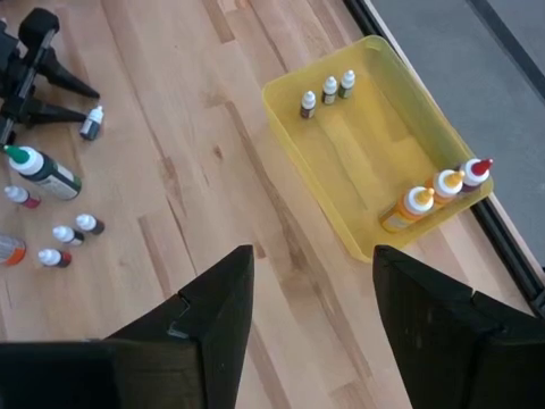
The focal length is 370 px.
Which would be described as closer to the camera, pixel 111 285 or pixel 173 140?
pixel 111 285

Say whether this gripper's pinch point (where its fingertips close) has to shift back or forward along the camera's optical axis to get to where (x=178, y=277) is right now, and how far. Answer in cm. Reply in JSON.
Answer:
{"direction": "forward", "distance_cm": 34.6}

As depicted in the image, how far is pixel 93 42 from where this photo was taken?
0.552m

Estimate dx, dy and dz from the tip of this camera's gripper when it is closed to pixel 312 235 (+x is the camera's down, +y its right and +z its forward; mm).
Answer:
(22, 37, 362)

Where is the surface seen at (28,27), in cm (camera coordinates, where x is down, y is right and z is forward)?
(-21.9, -30.1, 46.3)

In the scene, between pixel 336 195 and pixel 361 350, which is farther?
pixel 336 195

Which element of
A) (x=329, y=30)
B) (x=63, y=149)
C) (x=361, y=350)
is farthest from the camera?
(x=329, y=30)

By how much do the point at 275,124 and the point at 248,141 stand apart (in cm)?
4.9

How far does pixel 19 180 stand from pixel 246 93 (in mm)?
320

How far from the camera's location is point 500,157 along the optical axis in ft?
4.692

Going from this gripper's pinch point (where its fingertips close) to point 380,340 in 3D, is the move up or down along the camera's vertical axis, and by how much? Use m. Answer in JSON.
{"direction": "down", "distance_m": 0.143}

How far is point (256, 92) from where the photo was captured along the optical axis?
1.741 ft

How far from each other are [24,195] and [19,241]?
0.055m

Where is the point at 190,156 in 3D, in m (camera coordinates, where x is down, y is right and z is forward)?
(-0.065, -0.110, 0.501)

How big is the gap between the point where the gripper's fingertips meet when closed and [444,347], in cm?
4.2

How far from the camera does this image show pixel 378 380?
16.62 inches

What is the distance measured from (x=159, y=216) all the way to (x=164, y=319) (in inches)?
16.91

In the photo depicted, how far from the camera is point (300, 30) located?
22.18 inches

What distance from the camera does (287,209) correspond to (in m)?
0.480

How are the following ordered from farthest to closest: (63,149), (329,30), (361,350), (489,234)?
(329,30)
(63,149)
(489,234)
(361,350)

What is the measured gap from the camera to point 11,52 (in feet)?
1.392

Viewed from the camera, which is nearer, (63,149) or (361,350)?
(361,350)

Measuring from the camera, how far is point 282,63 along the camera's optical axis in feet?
1.790

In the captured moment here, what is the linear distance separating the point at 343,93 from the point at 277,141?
0.116 meters

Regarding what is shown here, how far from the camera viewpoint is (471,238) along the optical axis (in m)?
0.471

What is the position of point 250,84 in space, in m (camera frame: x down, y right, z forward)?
(-0.173, -0.032, 0.534)

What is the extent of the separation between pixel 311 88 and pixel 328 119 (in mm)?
50
